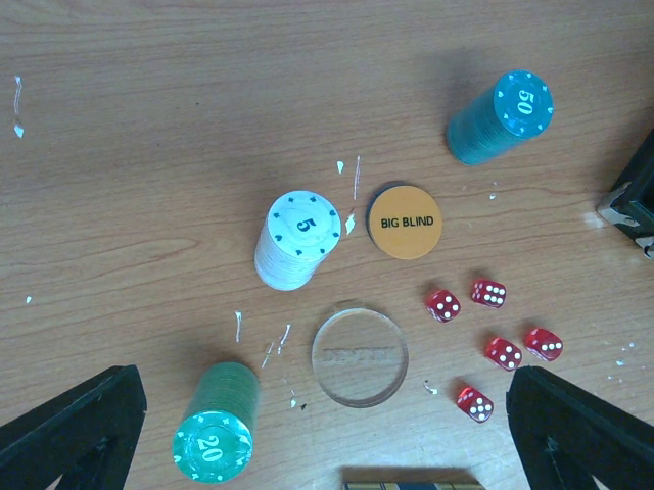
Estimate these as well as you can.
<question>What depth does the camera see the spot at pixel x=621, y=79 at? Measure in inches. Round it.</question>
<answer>Somewhere near 11 inches.</answer>
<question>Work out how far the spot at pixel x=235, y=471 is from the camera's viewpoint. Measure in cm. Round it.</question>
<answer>19 centimetres.</answer>
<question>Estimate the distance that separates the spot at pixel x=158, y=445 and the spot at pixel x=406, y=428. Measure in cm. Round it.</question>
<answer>I get 15 centimetres.</answer>
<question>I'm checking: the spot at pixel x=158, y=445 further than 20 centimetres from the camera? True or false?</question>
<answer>true</answer>
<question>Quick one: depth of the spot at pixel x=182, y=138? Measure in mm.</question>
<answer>259 millimetres or so.</answer>
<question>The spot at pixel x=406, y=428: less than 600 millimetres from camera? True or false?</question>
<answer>true</answer>
